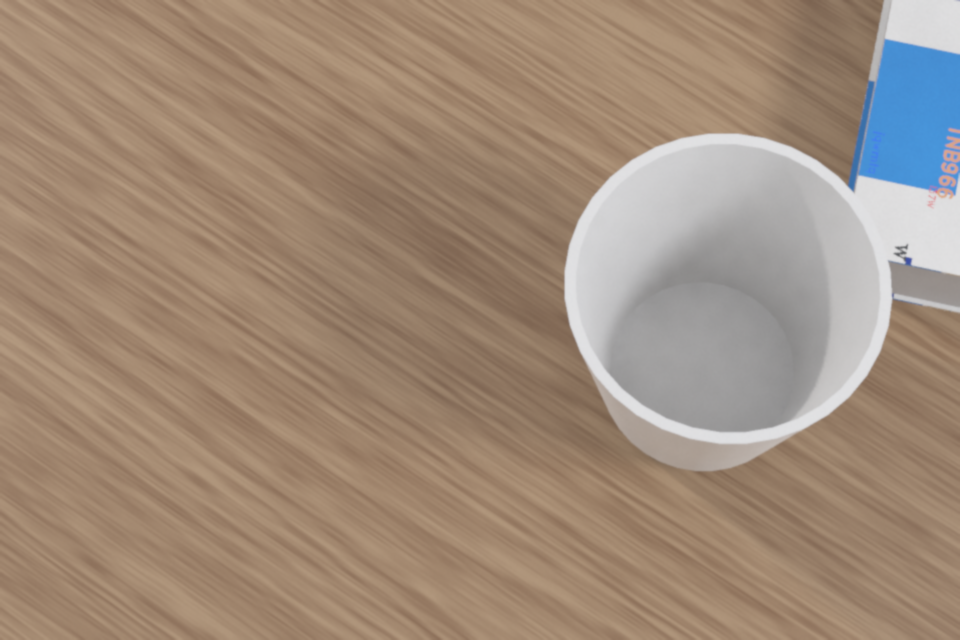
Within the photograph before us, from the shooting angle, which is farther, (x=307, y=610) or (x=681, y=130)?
(x=681, y=130)

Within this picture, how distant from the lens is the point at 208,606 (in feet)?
2.185

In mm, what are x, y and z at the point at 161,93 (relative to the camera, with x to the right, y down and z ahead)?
(-101, -72, 716)

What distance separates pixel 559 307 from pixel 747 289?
5.8 cm

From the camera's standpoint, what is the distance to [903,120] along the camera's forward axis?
67.6cm

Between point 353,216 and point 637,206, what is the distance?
10.8 centimetres

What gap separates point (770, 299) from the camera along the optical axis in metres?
0.682

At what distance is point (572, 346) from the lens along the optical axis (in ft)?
2.261

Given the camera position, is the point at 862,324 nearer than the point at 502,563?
Yes

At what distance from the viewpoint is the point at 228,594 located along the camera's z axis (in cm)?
66.7

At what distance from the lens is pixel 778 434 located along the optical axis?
0.593 m

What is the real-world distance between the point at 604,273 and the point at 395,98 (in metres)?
0.109

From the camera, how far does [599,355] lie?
2.130ft

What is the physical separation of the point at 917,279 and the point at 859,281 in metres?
0.061

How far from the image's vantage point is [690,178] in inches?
24.93

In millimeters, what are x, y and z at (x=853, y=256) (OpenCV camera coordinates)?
(103, -18, 622)

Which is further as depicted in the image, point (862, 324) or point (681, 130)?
point (681, 130)

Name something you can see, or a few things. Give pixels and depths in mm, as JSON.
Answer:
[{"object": "cup", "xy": [725, 297], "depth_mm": 689}]
